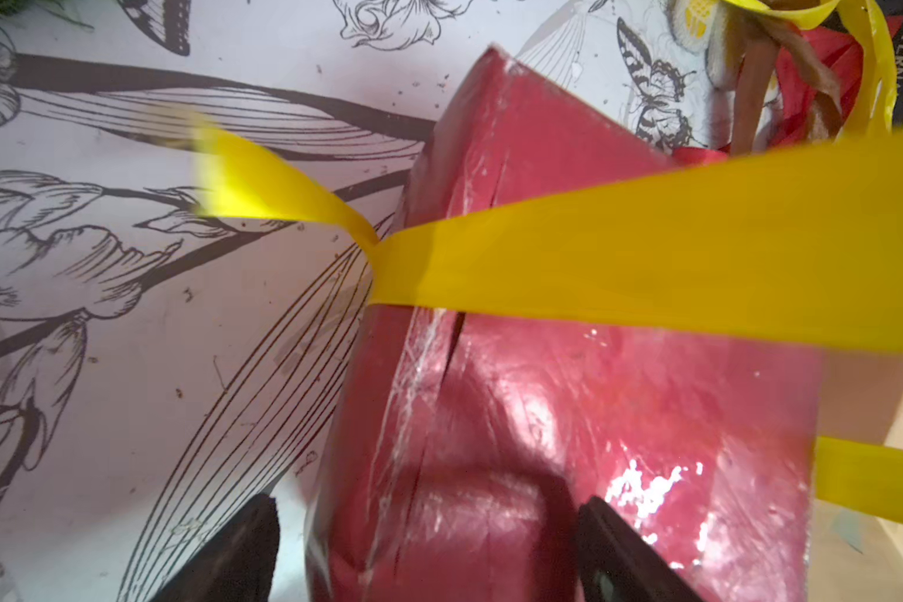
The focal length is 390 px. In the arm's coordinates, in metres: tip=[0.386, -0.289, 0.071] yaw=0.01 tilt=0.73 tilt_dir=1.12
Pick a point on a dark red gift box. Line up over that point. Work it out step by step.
Dark red gift box: pixel (500, 418)
Spot straight below the gripper: (428, 518)
Error right in the picture: about 0.009 m
Error up in the picture: about 0.024 m
Picture right, in the arm's axes = (cos(yaw), sin(yaw)) = (cos(0.01), sin(0.01)) = (1.000, 0.010)
Picture up, in the arm's axes = (-sin(yaw), cos(yaw)) = (-0.010, 1.000)
Move = error right * picture right + error up * picture up = 0.009 * (1.000, 0.010) + 0.024 * (-0.010, 1.000) = (0.009, 0.024) m
Goal = tip + move = (0.386, -0.289) + (0.009, 0.024) = (0.395, -0.265) m
Length of the move = sqrt(0.009^2 + 0.024^2) = 0.026 m
Already lined up (within 0.02 m)? 0.026 >= 0.02, so no
